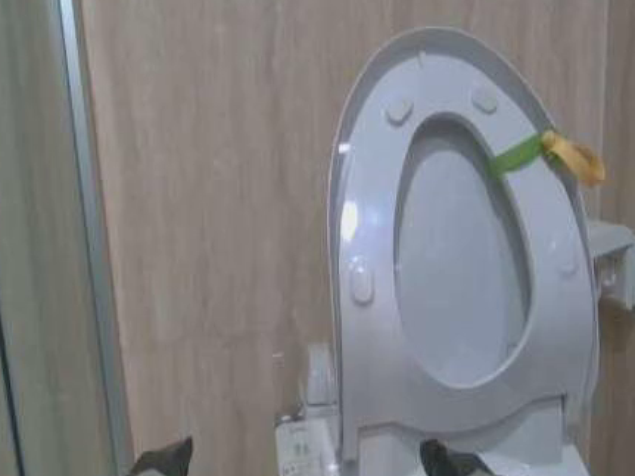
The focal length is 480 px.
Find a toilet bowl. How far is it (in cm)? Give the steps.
Location: (466, 326)
Edge pixels: (303, 401), (597, 328)
Apparent size = sqrt((597 - 303)^2 + (401 - 328)^2) = 303 px
True size ≈ 47.2 cm
Depth = focal length * true size / apparent size = 480 * 47.2 / 303 = 74.8 cm
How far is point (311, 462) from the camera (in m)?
0.76
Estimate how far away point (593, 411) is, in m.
1.14
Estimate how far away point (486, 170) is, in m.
0.73
